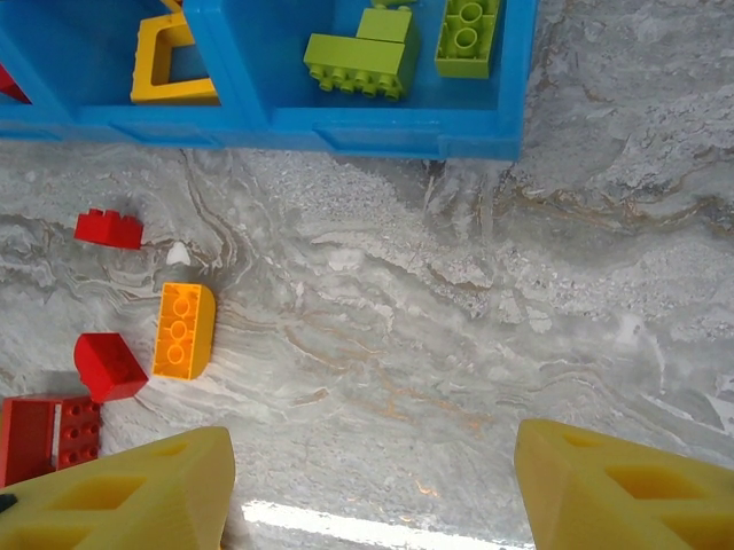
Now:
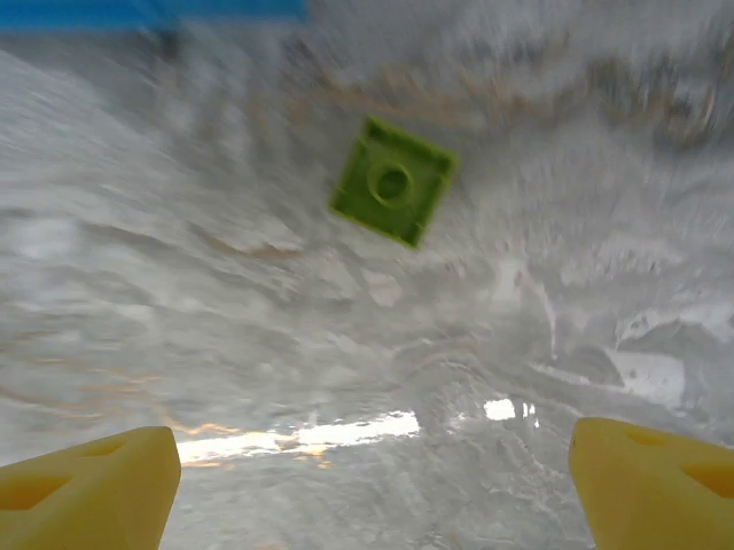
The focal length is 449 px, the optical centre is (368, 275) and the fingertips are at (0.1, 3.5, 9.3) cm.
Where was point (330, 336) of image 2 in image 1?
[498, 345]
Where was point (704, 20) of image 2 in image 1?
out of view
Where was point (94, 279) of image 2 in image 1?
[363, 286]
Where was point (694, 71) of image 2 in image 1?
out of view
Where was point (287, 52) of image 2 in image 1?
[501, 177]
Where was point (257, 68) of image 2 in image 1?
[482, 184]
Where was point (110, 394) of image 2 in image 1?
[354, 357]
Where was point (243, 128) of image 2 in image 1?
[468, 215]
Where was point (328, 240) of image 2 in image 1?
[507, 284]
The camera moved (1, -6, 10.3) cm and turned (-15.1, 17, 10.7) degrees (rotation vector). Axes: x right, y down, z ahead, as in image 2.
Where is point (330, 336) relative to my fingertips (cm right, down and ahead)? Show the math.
In image 1: (498, 345)
Lens distortion: small
Without the rotation = (498, 345) rotated by (15.1, -17, -10.7) degrees = (361, 213)
Disparity in y = 213 - 336 = -123 px
Pixels from centre = 213 - 275 = -62 px
Depth = (focal length * move down - pixels from centre * move ahead) / disparity = (449 * (-6) - (-62) * 10.3) / (-123) = (-2694 - (-638.6)) / (-123) = -2055.4 / (-123) = 16.7 cm
Right of the camera = (x - centre x) * depth / focal length = (330 - 368) * 16.7 / 449 = -1.4 cm
Down from the camera = (y - centre y) * depth / focal length = (336 - 275) * 16.7 / 449 = 2.3 cm
Offset = (right, down, depth) - fingertips = (-1.4, 2.3, 16.7) - (0.1, 3.5, 9.3) = (-1.5, -1.2, 7.4) cm
If I closed now, would that point be between the fingertips? no
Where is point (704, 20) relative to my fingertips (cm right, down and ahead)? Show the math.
In image 1: out of view, so can't triangulate
Estimated depth ≈ 15.2 cm
Right of the camera = (x - centre x) * depth / focal length = (704 - 368) * 15.2 / 449 = 11.4 cm
Down from the camera = (y - centre y) * depth / focal length = (20 - 275) * 15.2 / 449 = -8.6 cm
Offset = (right, down, depth) - fingertips = (11.4, -8.6, 15.2) - (0.1, 3.5, 9.3) = (11.3, -12.1, 5.9) cm
If I closed now, would that point be between the fingertips? no
